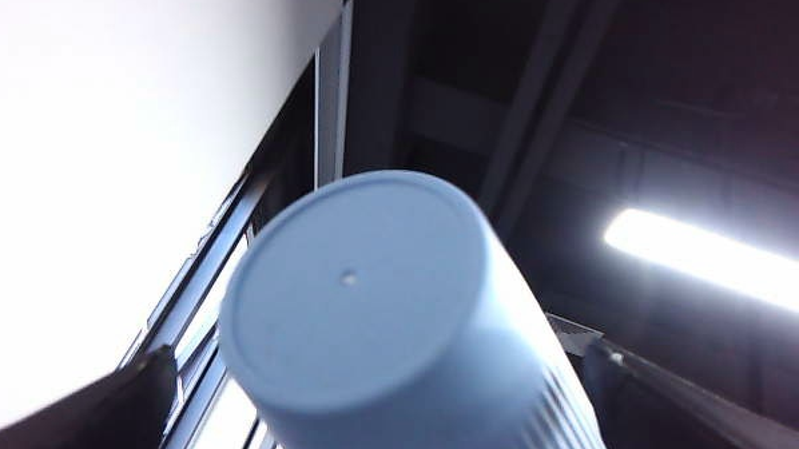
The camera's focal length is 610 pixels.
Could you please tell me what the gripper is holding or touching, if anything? It appears to be a pale blue, ribbed cup-like object.
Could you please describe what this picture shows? A pale blue, cup-like object with a round flat end and ribbed side appears between dark gripper fingers, with a bright white surface on the left and a lit strip light against a dark ceiling on the right.
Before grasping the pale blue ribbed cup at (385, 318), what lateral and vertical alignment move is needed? 0.1 cm right and 2.3 cm up in the gripper's own frame.
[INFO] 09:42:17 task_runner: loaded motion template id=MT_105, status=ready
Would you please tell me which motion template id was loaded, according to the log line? MT_105
